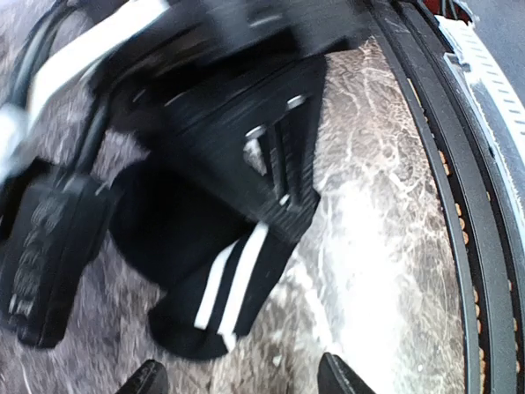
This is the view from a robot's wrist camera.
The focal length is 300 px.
The separation between the fingertips and the fabric @ [218, 262] measures 4.8 centimetres.
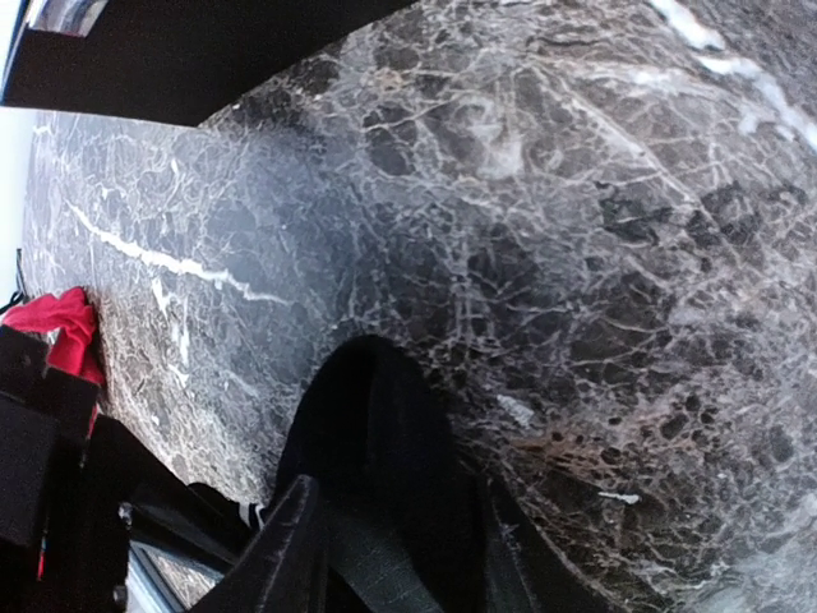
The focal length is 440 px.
The separation between the fingertips and the fabric @ [67, 313] measures 23.3 centimetres.
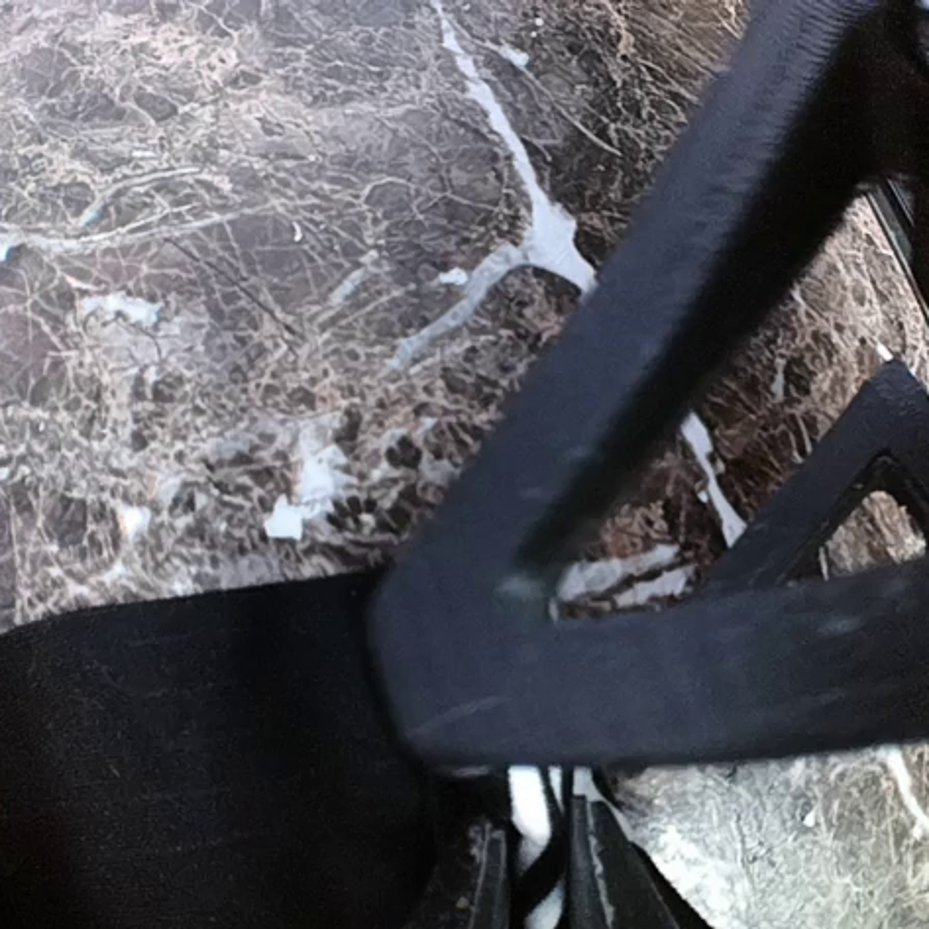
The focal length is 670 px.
The separation between the fingertips and the dark fabric @ [160, 770] measures 5.7 centimetres.
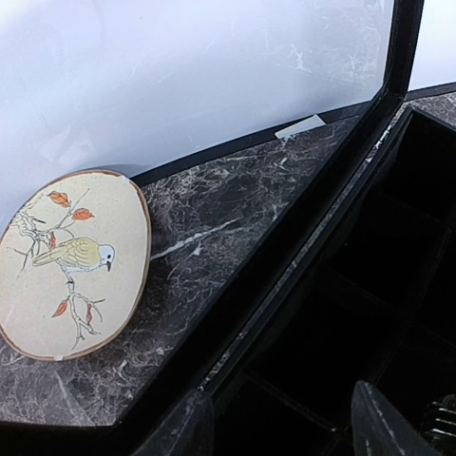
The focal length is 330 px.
The separation between the fingertips and the cream oval plate @ [72, 256] measures 27.2 centimetres.
